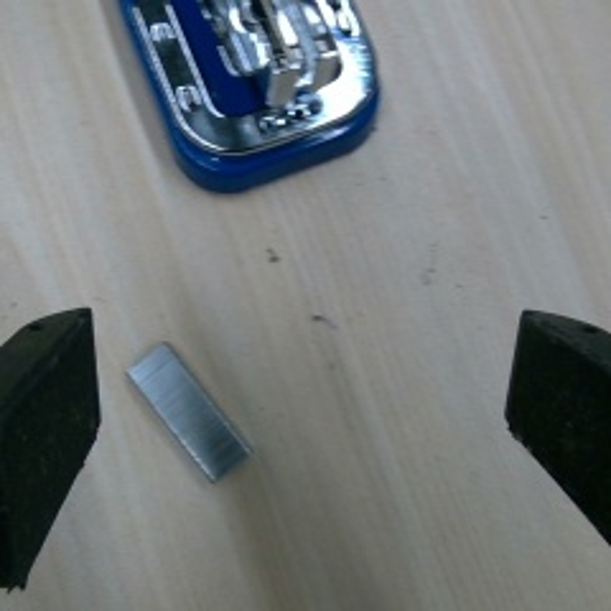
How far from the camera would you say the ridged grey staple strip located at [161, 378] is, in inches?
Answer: Approximately 5.4 in.
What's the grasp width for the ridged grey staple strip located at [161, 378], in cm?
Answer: Roughly 1.1 cm.
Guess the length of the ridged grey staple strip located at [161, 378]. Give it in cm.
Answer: Best guess, 3.5 cm.
